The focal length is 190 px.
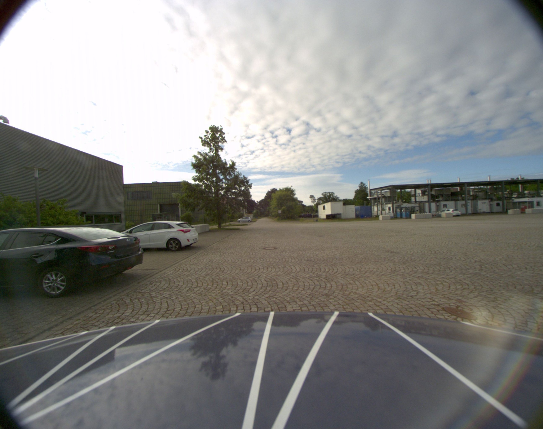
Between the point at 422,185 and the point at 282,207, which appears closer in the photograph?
the point at 422,185

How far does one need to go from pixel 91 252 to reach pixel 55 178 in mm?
19950

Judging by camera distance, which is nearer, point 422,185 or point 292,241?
point 292,241

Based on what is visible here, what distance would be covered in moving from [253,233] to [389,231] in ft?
40.7

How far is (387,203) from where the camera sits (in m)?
42.7

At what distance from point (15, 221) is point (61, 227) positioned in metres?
1.76

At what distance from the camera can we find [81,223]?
1229 cm

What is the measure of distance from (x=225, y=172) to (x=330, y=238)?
1680cm

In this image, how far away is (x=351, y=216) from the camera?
41107 millimetres

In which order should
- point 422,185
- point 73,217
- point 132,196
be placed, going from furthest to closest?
point 132,196 → point 422,185 → point 73,217

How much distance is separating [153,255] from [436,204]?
52901 millimetres

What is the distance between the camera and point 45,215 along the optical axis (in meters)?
10.9

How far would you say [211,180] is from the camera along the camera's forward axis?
73.6 ft

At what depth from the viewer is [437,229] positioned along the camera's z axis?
16100 mm

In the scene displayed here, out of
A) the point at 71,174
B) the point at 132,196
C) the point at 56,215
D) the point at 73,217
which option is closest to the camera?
the point at 56,215

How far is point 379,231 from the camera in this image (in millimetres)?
17744

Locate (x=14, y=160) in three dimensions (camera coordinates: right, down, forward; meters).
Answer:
(-18.75, -4.08, 13.87)

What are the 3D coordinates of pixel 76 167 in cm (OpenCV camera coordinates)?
(-1897, -473, 1842)

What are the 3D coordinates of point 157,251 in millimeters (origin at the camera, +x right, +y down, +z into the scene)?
(-5846, 1741, 9639)

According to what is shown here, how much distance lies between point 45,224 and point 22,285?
10032 millimetres

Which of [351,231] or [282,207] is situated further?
[282,207]

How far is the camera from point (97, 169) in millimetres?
20765

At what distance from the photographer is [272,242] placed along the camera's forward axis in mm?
12901
